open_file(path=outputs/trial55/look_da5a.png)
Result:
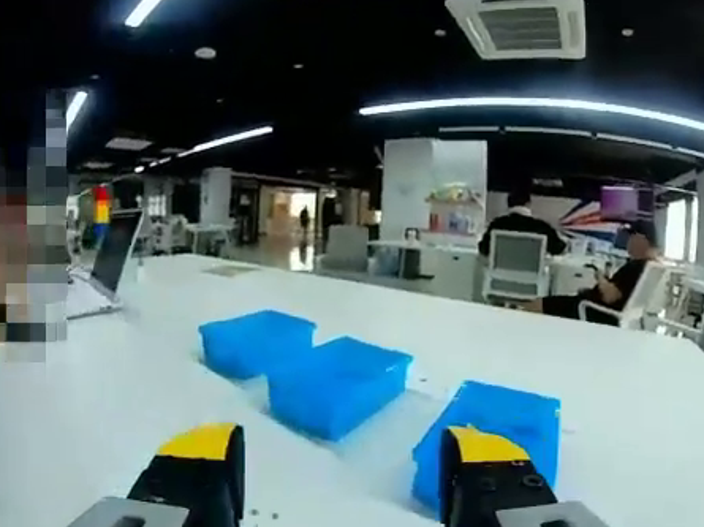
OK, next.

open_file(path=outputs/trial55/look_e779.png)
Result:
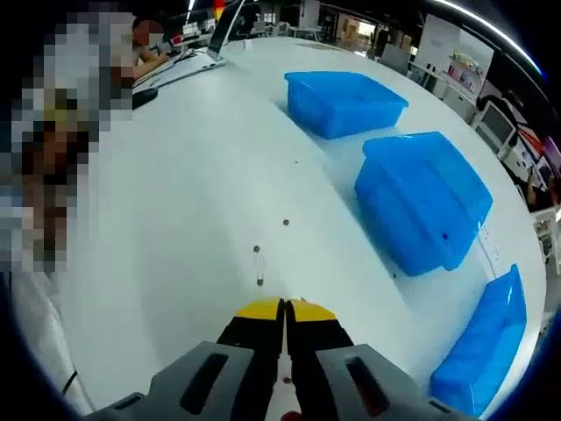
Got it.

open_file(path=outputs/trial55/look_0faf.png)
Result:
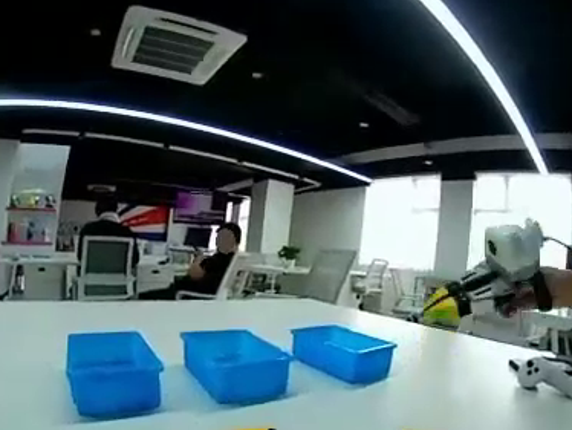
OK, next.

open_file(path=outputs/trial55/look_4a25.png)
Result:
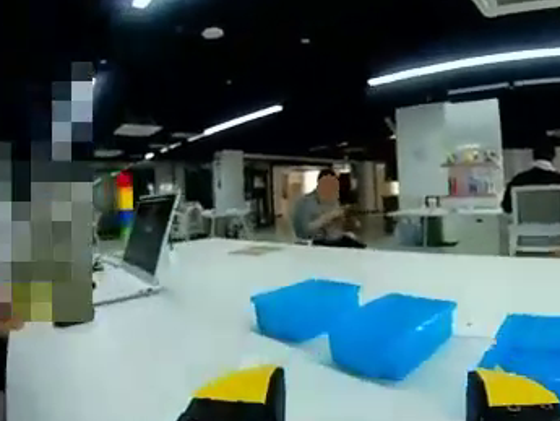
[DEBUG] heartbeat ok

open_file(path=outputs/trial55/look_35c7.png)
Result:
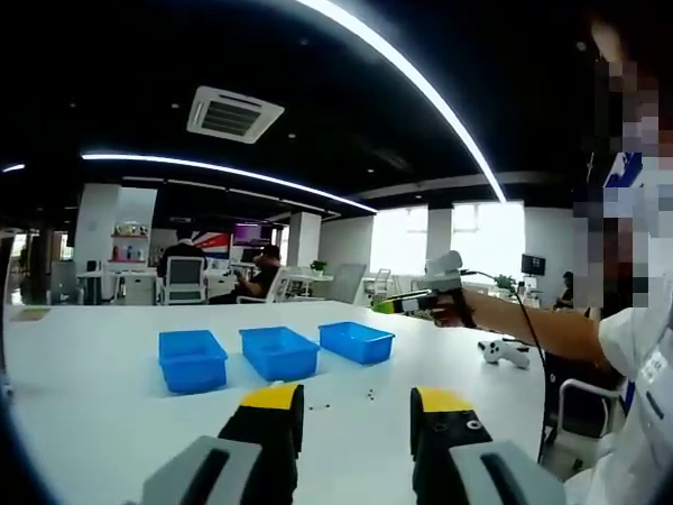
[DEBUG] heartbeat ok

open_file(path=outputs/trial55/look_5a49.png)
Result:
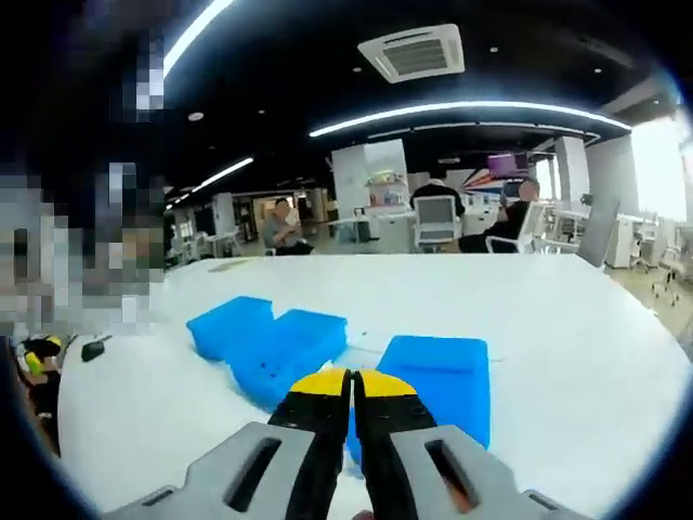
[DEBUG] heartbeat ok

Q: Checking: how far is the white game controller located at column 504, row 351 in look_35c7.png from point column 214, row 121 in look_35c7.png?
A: about 9.6 feet
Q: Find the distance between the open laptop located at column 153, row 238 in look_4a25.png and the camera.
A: about 3.0 feet
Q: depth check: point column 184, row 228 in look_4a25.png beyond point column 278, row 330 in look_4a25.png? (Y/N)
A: Y
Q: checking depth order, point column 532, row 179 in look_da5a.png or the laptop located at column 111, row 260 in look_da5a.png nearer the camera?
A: the laptop located at column 111, row 260 in look_da5a.png
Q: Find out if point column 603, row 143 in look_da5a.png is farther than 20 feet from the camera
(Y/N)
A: N
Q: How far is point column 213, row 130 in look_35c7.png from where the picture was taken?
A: about 7.3 feet
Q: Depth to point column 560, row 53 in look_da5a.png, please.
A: about 6.0 feet
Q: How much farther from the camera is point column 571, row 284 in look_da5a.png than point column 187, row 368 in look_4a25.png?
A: 6.4 feet
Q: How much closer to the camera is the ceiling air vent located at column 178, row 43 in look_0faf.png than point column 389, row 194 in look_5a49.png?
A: 5.1 feet
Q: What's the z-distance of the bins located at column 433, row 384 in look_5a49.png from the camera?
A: about 0.8 feet
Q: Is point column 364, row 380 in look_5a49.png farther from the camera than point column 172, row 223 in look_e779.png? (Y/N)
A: N
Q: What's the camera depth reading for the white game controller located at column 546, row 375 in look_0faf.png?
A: about 1.2 feet
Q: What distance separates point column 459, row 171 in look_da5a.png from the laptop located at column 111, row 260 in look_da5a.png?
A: about 12.8 feet
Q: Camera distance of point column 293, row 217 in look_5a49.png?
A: about 9.2 feet
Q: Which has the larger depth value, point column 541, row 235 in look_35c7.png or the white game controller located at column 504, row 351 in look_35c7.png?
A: point column 541, row 235 in look_35c7.png
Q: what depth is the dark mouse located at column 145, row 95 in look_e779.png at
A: about 1.0 feet
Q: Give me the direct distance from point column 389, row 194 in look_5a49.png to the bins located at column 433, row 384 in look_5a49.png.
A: about 12.2 feet
